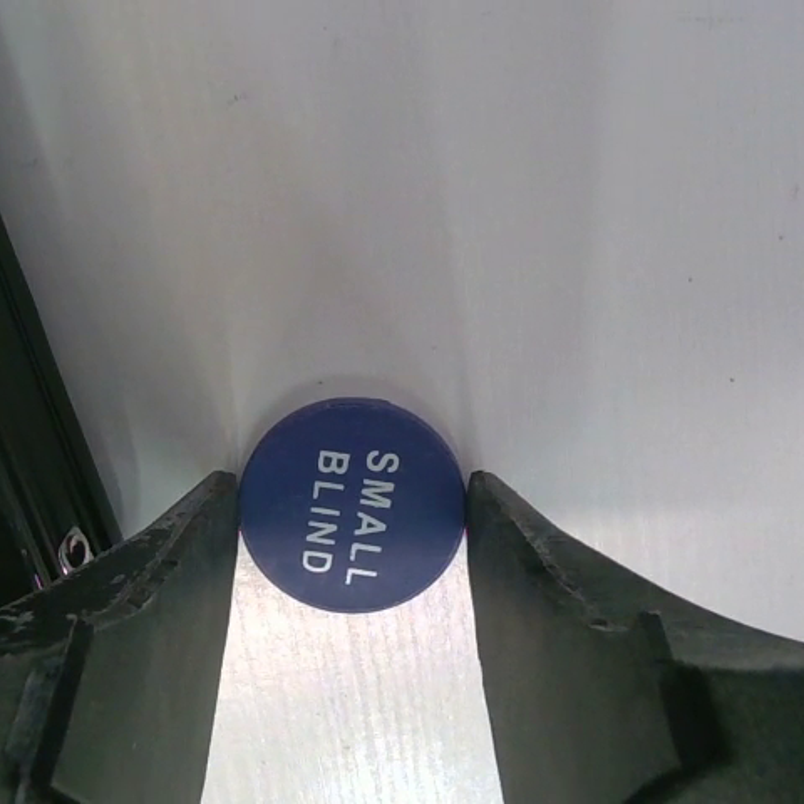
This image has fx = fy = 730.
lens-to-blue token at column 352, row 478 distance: 146 mm
